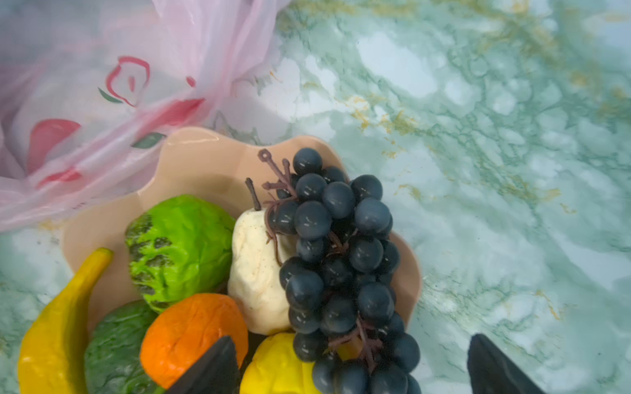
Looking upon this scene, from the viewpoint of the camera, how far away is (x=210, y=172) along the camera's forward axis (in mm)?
223

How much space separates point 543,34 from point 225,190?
0.321m

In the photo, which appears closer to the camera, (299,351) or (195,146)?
(299,351)

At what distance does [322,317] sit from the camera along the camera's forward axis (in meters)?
0.144

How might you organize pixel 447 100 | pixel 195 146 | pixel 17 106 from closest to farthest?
1. pixel 195 146
2. pixel 447 100
3. pixel 17 106

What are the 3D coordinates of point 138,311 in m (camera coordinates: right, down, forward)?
(-0.116, 0.071, 0.197)

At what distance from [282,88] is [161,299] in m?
0.191

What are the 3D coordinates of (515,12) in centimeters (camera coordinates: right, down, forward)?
(19.4, -16.8, 24.8)

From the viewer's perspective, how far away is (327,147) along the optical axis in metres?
0.185

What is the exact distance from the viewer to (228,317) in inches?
6.60

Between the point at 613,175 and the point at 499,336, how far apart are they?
0.545ft

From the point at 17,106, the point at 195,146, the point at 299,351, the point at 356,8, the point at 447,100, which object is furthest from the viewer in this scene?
the point at 17,106

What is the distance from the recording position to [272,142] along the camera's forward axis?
26.5 centimetres

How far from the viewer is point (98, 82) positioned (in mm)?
300

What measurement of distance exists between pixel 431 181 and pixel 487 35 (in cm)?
14.6

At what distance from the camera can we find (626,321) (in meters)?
0.201

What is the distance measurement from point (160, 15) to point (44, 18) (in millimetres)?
125

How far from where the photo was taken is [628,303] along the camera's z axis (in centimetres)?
20.2

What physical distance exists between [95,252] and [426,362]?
260 millimetres

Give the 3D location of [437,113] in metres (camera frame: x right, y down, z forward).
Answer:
(0.114, -0.072, 0.245)

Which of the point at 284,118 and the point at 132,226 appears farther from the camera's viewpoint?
the point at 284,118

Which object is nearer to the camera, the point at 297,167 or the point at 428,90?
the point at 297,167

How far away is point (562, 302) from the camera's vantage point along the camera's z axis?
0.210 meters
